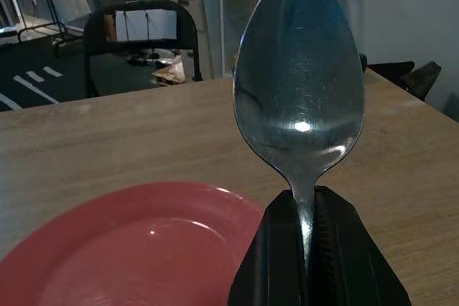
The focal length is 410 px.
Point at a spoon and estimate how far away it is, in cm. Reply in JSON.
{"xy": [298, 104], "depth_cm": 12.0}
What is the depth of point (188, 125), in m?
0.530
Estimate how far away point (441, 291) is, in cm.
27.2
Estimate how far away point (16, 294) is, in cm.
28.1
